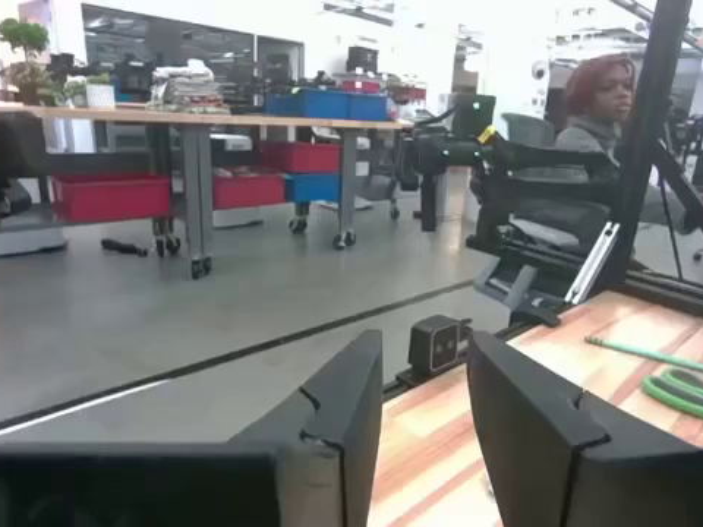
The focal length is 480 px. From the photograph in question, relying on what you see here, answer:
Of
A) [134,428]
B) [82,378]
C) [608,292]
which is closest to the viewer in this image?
[608,292]

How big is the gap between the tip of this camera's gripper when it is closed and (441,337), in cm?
36.4

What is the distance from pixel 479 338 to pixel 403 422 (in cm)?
32.8

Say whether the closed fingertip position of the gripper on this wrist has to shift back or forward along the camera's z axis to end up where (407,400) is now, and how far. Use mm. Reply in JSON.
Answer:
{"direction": "forward", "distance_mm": 326}

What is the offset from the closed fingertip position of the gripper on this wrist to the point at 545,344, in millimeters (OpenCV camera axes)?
(213, 77, 441)

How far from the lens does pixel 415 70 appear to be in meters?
4.531

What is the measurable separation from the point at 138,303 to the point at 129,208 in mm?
567

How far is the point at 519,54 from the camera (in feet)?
13.922

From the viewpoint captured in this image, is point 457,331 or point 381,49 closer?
point 457,331

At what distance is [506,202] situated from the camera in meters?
0.861

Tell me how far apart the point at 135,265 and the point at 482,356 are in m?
3.498

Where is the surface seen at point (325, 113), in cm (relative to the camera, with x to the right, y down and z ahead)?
(-15.7, -95.5, 305.6)

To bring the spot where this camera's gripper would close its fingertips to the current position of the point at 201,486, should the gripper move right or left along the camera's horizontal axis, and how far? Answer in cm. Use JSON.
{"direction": "left", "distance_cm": 2.9}

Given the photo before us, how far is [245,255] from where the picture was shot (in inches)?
140.13

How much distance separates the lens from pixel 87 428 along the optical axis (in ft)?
5.561

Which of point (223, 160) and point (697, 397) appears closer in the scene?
point (697, 397)

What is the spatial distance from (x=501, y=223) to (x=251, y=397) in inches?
52.86

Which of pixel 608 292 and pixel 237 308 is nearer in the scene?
pixel 608 292

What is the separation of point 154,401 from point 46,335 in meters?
0.847

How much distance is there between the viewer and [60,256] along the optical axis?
11.052 feet

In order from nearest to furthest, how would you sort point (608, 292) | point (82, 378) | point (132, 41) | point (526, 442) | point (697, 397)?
point (526, 442) → point (697, 397) → point (608, 292) → point (82, 378) → point (132, 41)

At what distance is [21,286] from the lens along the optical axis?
113.09 inches

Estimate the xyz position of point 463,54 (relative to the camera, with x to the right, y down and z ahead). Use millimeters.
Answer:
(1040, -1926, 4340)

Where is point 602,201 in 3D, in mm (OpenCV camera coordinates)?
(405, -100, 742)

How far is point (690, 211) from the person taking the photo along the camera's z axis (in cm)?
63.6

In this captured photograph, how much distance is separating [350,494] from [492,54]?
4822mm

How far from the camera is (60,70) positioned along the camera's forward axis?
2.274 m
